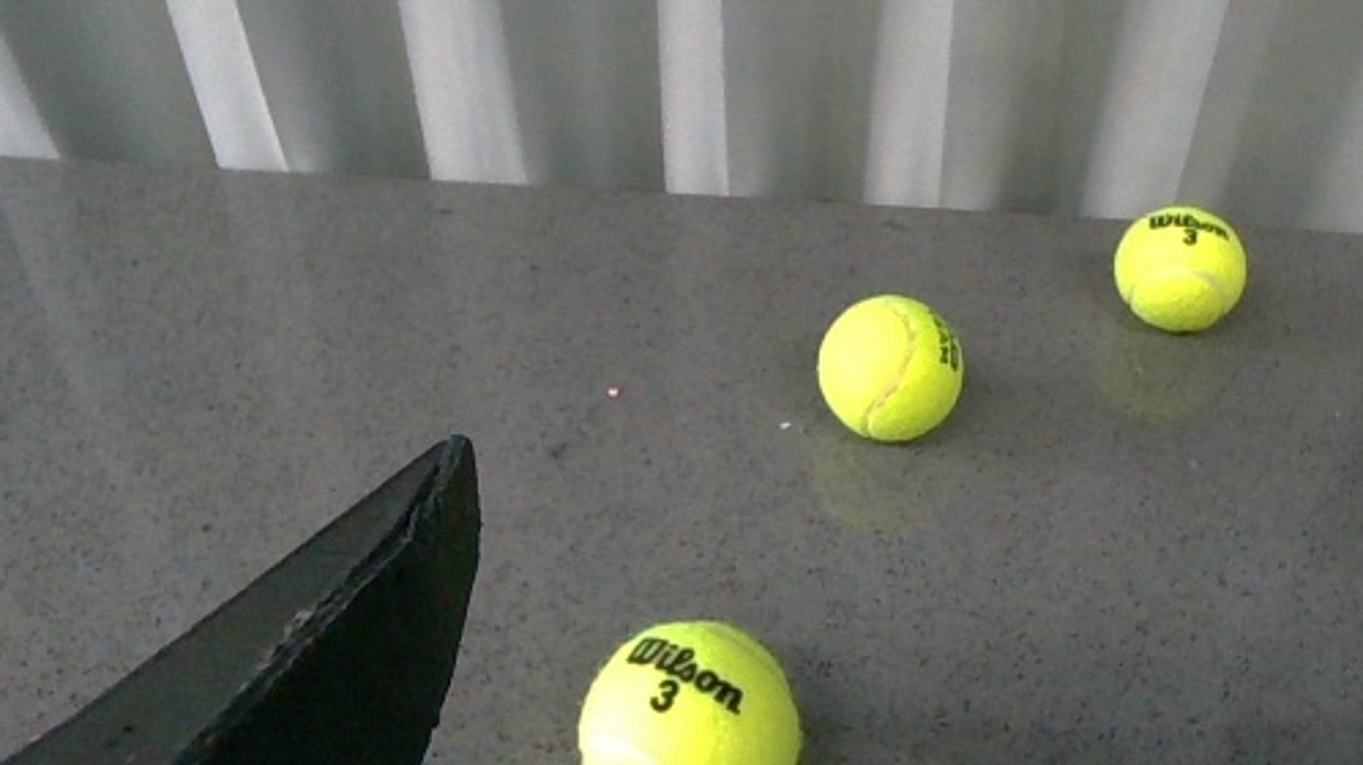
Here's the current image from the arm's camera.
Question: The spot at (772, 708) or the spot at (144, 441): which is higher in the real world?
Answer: spot at (772, 708)

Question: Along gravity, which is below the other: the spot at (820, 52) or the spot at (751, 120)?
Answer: spot at (751, 120)

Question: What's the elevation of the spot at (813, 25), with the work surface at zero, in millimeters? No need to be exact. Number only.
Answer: 115

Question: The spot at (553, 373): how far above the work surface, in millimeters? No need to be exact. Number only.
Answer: 0

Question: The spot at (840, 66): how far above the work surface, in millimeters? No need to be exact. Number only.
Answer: 90

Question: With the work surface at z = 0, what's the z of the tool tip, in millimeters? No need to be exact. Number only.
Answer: 266

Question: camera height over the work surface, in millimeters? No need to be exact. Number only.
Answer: 335

